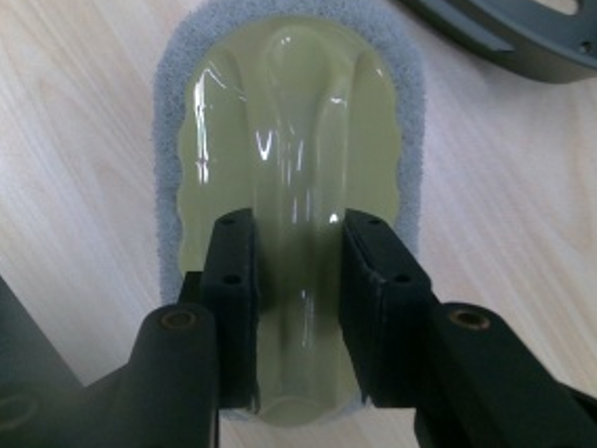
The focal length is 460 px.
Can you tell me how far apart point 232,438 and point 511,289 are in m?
0.155

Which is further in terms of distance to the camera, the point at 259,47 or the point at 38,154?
the point at 38,154

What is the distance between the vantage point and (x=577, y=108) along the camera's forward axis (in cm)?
20.3

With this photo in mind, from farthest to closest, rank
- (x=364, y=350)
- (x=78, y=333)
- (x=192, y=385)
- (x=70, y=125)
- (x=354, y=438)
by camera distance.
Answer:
(x=354, y=438)
(x=78, y=333)
(x=70, y=125)
(x=364, y=350)
(x=192, y=385)

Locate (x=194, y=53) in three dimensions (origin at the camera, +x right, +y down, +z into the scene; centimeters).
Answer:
(-2.6, -4.2, 11.1)

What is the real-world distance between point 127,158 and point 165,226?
0.080 meters

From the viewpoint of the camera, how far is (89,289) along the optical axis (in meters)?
0.207

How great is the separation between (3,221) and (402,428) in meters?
0.218

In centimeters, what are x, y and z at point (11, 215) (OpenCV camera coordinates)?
(-13.1, -0.4, 19.7)

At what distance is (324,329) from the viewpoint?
102mm

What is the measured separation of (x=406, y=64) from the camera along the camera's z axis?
0.414ft

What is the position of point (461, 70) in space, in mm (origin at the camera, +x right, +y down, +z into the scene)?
(67, -64, 196)

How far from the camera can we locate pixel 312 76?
96 mm

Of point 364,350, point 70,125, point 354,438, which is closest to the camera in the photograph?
point 364,350

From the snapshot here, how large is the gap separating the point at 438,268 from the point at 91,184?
0.162 m

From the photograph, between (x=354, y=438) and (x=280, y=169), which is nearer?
(x=280, y=169)

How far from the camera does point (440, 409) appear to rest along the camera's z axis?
2.84 inches

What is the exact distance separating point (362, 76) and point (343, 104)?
0.052 feet

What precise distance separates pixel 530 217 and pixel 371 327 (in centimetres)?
16.1

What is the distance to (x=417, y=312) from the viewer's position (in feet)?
0.258

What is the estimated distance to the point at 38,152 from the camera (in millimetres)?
192

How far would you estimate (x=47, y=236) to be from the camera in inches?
7.89
